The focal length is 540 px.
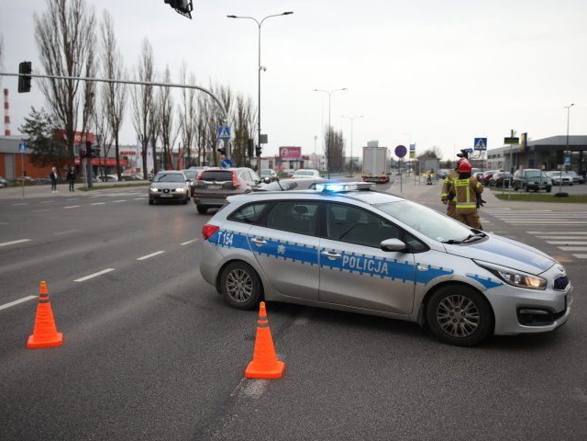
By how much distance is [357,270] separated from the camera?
18.8 feet

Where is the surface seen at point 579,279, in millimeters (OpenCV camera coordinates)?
(4448, 921, 8515)

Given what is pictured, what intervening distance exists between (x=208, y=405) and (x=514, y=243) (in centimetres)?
390

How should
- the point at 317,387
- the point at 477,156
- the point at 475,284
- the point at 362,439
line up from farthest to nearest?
1. the point at 477,156
2. the point at 475,284
3. the point at 317,387
4. the point at 362,439

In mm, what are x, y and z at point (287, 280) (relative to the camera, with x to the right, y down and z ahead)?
(-68, 686, 6222)

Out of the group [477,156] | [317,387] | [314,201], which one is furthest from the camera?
[477,156]

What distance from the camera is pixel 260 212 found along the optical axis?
22.0 feet

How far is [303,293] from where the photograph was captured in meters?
6.13

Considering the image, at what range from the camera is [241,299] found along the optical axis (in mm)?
6664

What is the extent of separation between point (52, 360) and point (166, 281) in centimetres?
350

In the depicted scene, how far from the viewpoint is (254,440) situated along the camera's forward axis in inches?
138

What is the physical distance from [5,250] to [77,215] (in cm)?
896

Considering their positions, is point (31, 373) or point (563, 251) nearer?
point (31, 373)

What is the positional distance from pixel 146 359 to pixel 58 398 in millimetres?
949

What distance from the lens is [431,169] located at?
64112 mm

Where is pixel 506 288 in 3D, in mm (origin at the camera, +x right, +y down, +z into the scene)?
(1976, 625, 5064)

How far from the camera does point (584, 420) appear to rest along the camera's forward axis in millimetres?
3762

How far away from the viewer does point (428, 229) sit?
590 centimetres

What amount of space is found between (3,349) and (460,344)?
4446 millimetres

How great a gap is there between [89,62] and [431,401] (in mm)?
49376

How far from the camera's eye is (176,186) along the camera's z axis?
2556cm

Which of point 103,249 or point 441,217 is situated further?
point 103,249

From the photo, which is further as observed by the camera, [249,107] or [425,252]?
[249,107]
